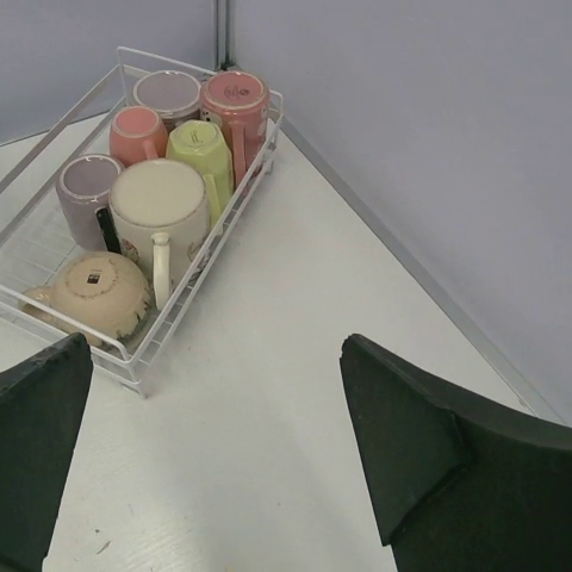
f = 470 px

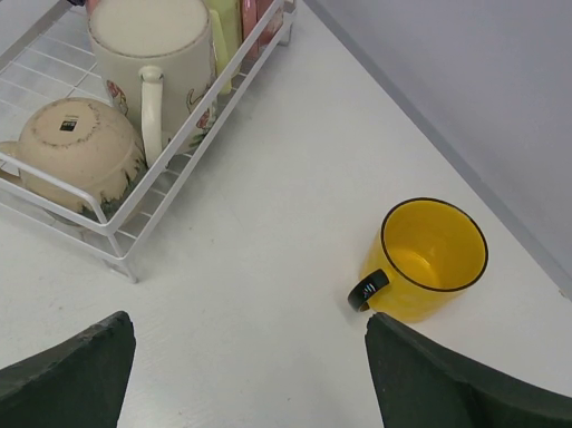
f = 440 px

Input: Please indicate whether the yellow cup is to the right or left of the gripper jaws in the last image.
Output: Right.
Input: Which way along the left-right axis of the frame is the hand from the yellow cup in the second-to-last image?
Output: Right.
